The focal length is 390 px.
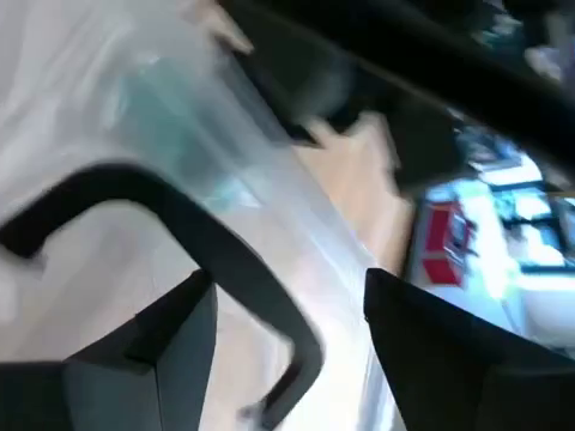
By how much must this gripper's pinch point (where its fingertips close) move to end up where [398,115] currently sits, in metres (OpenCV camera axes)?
(0.048, -0.065, 0.074)

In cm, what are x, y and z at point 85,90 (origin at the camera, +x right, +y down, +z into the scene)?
(-14.1, -8.7, 25.9)

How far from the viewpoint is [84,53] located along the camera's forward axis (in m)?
0.26

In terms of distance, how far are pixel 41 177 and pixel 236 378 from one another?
22.8 centimetres

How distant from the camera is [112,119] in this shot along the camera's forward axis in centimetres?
27.3

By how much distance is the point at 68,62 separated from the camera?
252 millimetres

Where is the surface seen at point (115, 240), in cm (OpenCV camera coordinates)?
(-12.1, 1.7, 26.5)

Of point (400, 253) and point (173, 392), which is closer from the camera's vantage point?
point (173, 392)

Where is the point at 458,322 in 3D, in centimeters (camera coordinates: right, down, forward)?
(3.2, 2.0, 7.5)

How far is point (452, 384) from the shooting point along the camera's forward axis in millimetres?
69

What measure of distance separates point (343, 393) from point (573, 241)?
2.73 meters

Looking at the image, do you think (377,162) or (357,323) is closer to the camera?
(357,323)

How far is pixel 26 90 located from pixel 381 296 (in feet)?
0.82

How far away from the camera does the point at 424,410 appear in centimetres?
7.8

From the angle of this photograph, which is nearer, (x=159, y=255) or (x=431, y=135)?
(x=431, y=135)

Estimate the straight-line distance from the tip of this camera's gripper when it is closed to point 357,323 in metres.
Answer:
0.44

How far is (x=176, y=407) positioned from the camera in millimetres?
68

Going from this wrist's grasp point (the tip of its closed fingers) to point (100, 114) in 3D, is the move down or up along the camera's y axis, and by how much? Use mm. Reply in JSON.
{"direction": "up", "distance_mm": 91}

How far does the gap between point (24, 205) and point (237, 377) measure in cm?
22.3

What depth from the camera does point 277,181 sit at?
41.9 centimetres

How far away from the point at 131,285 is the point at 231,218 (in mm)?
116

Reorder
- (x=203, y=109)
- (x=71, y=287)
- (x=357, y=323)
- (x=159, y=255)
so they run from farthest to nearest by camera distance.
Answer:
(x=357, y=323)
(x=203, y=109)
(x=159, y=255)
(x=71, y=287)

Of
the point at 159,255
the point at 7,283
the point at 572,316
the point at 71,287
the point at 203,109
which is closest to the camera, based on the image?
the point at 7,283

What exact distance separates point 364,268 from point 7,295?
0.43m

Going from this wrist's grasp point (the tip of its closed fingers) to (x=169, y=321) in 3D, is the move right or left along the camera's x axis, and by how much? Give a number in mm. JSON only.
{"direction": "left", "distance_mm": 25}

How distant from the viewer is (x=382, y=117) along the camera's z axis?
7.32 inches

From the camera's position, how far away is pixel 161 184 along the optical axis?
0.30 metres
